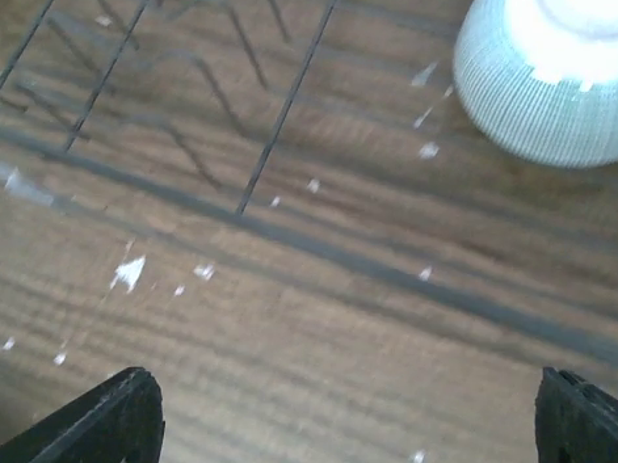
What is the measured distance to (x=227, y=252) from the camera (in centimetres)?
27.8

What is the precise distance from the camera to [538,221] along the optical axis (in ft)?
0.82

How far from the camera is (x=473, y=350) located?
0.24m

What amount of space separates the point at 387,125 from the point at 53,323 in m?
0.21

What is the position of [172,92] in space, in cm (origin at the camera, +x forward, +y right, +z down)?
(30.9, -8.1, -8.3)

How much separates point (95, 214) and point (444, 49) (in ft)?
0.72

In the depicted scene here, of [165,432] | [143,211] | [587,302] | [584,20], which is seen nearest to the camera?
[584,20]

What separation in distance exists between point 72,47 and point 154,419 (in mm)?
299

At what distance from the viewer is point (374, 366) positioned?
0.819 feet

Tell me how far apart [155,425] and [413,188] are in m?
0.20

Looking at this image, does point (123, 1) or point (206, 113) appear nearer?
point (206, 113)

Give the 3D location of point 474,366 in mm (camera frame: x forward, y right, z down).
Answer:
(240, 79, 64)

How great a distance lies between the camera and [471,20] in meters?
0.23

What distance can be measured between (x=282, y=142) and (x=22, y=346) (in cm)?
18.1

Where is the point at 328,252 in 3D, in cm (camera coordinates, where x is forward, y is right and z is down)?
(26.7, 1.1, 1.1)

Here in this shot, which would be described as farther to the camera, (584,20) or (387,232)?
(387,232)

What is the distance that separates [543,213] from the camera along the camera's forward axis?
24.9cm

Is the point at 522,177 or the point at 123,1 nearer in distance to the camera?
the point at 522,177

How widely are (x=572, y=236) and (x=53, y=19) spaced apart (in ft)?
1.12

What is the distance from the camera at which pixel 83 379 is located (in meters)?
0.28

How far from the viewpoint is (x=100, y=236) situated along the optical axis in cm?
29.6

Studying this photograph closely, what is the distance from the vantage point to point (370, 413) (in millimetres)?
245

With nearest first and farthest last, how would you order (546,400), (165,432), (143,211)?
(546,400) → (165,432) → (143,211)
